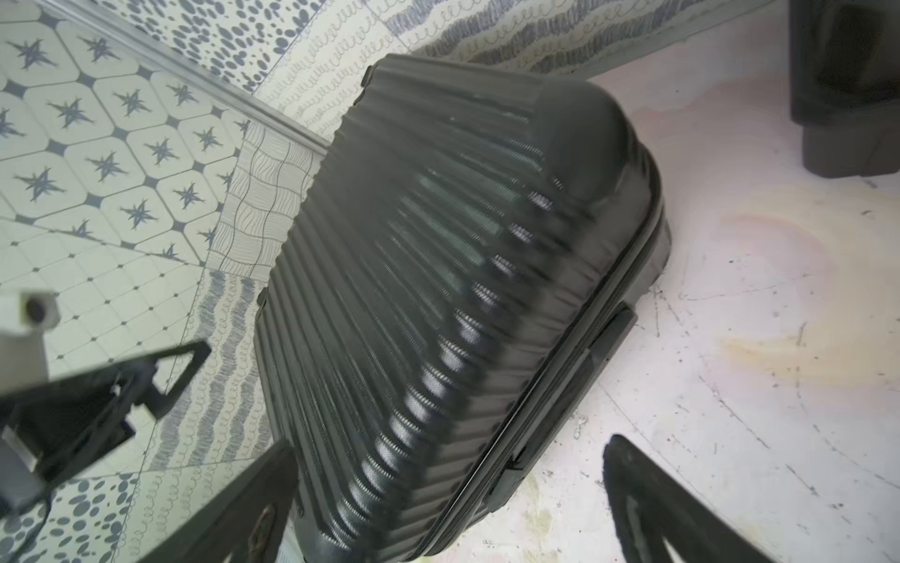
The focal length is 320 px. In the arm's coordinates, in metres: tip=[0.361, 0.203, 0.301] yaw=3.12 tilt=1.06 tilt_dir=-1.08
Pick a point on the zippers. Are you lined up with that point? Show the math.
Zippers: at (515, 408)
Going straight down, the gripper lands at: (649, 433)
Error right in the image ≈ -0.055 m
Error up in the image ≈ 0.017 m
Image right, in the arm's axes = (cos(yaw), sin(yaw)) = (cos(3.12), sin(3.12)) = (-1.000, 0.022)
Image up, in the arm's axes = (-sin(yaw), cos(yaw)) = (-0.022, -1.000)
Move = error right × image right + error up × image up = -0.055 × (-1.000, 0.022) + 0.017 × (-0.022, -1.000) = (0.055, -0.018) m
Target = tip + move = (0.361, 0.203) + (0.055, -0.018) = (0.416, 0.185) m
Distance to move = √(0.055² + (-0.018)²) = 0.058 m
Lined up (within 0.02 m)? 0.058 ≥ 0.02, so no
